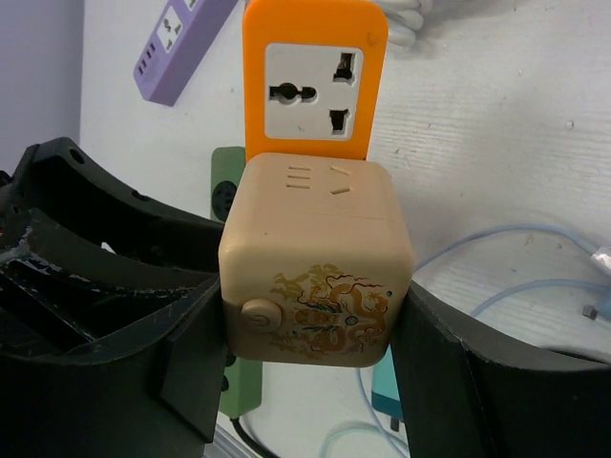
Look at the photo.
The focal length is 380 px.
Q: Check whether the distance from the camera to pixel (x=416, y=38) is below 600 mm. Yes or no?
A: yes
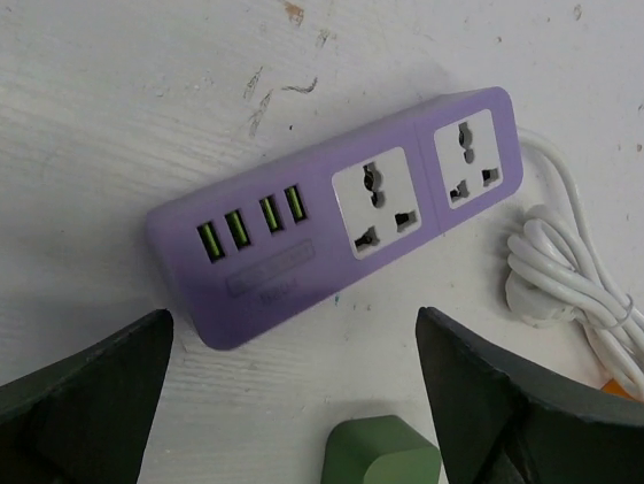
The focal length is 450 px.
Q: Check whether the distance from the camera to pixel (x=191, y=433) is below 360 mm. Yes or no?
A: yes
